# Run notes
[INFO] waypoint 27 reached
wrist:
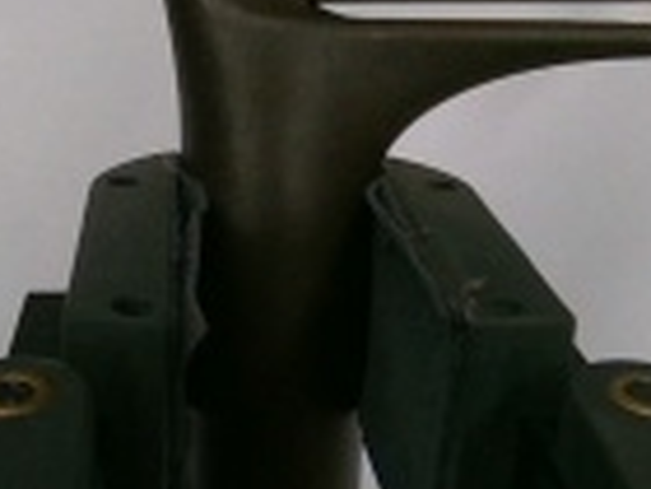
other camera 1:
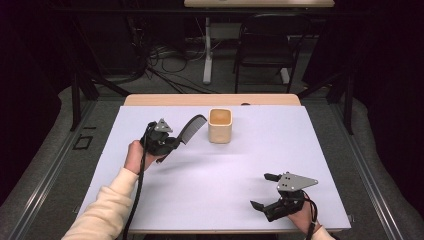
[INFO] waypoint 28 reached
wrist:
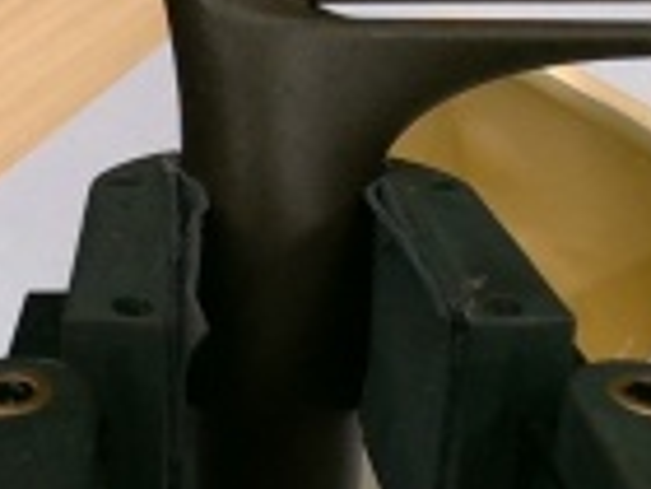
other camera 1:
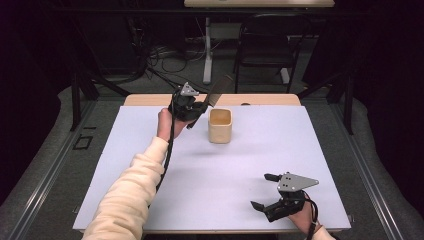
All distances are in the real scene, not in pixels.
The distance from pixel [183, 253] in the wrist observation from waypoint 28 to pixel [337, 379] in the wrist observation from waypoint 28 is 1 inch.
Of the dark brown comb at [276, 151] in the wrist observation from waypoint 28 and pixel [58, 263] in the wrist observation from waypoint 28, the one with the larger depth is pixel [58, 263] in the wrist observation from waypoint 28.
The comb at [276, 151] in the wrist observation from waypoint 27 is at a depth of 4 inches.
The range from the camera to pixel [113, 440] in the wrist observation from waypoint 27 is 3 inches.
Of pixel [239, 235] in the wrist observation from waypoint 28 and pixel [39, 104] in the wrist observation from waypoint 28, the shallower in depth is pixel [239, 235] in the wrist observation from waypoint 28.
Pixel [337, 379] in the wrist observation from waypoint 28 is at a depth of 4 inches.
